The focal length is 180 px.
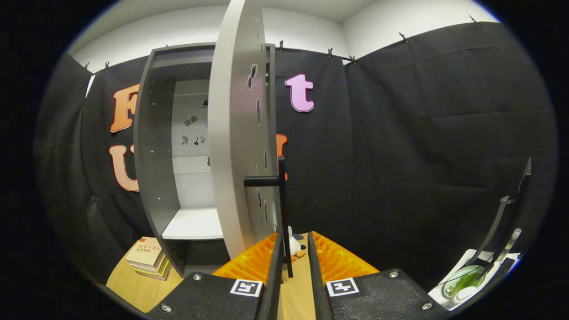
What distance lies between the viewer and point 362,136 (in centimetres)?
114.9

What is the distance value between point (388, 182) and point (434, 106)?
58.5 centimetres

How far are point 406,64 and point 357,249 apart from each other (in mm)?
1525

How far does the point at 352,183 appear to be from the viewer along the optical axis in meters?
1.212

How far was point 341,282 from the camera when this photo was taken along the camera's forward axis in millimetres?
64

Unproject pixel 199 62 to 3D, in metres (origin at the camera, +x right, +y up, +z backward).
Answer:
(-0.250, 0.318, -0.409)

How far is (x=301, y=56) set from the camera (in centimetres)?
107.6

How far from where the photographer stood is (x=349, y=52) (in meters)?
1.295

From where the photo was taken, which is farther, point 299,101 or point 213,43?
point 299,101

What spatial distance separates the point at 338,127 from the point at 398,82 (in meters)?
0.533

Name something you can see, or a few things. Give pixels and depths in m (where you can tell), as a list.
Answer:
- pale shelf (192,224): 0.511 m
- dark slanted stand (499,218)
- tall grey shoe cabinet (152,146): 0.457 m

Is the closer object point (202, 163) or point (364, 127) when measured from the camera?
point (202, 163)

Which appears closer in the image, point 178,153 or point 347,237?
point 178,153

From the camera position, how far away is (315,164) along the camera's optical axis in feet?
3.692

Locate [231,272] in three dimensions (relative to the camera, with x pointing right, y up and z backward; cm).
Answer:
(-3.2, -7.4, -8.3)

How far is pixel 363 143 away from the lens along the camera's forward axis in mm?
1152

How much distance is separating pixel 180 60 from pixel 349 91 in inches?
45.95

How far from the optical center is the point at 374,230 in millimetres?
1053
